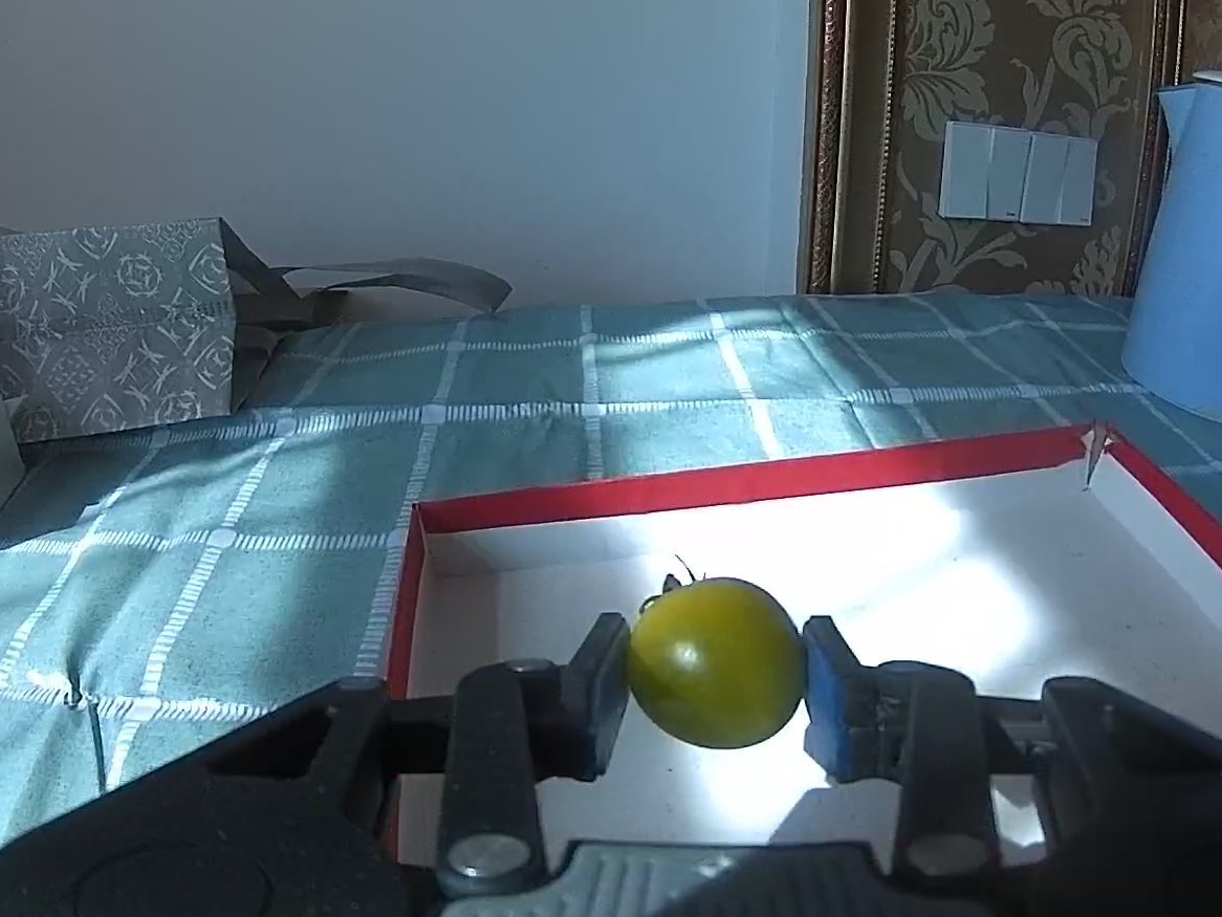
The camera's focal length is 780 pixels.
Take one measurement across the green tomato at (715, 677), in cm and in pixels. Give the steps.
Real span: about 3.1 cm
Endpoints: (713, 748), (719, 577)
Span in the image = sqrt((719 - 713)^2 + (748 - 577)^2) = 171 px
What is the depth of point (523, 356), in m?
0.490
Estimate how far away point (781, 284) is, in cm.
69.4
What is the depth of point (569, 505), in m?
0.303
